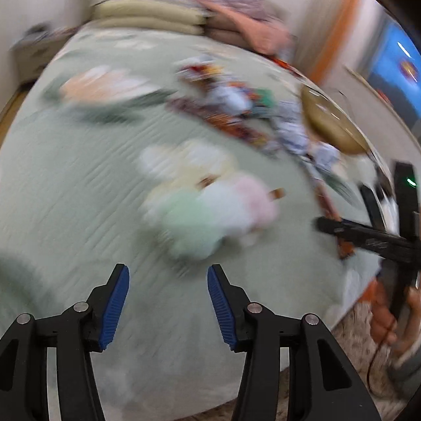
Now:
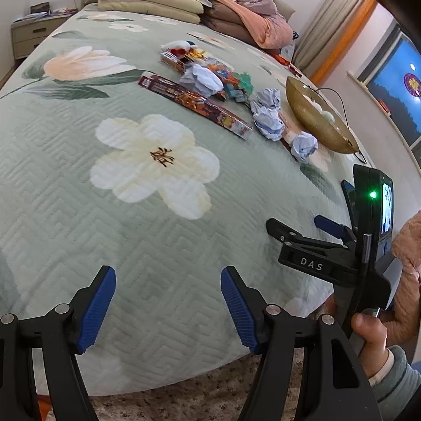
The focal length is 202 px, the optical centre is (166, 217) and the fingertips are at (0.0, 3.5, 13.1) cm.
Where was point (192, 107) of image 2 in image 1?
[223, 129]
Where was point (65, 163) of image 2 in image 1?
[117, 195]
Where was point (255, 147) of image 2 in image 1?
[285, 164]
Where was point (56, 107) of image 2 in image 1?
[89, 134]
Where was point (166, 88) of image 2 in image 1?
[196, 110]
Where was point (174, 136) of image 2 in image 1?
[216, 160]
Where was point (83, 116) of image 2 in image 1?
[122, 143]
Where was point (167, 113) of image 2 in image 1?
[203, 136]
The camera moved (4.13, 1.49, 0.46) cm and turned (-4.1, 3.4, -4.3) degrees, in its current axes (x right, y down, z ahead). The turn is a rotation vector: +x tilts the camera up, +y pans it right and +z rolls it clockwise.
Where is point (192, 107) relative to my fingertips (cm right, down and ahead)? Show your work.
Same point in image 1: (223, 129)
Lens distortion: too large to triangulate
Estimated depth: about 24.4 cm
Right of the camera: about 3.6 cm
Down from the camera: about -14.9 cm
From the fingertips = (right, down, depth) - fingertips = (3.6, -14.9, 24.4) - (0.0, 3.5, 13.1) = (3.6, -18.4, 11.3) cm
Between the fingers? no
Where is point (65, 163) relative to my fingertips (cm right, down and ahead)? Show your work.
Same point in image 1: (117, 195)
Lens distortion: too large to triangulate
Estimated depth: about 16.7 cm
Right of the camera: about -9.4 cm
Down from the camera: about -5.0 cm
From the fingertips = (right, down, depth) - fingertips = (-9.4, -5.0, 16.7) - (0.0, 3.5, 13.1) = (-9.4, -8.5, 3.6) cm
Between the fingers? no
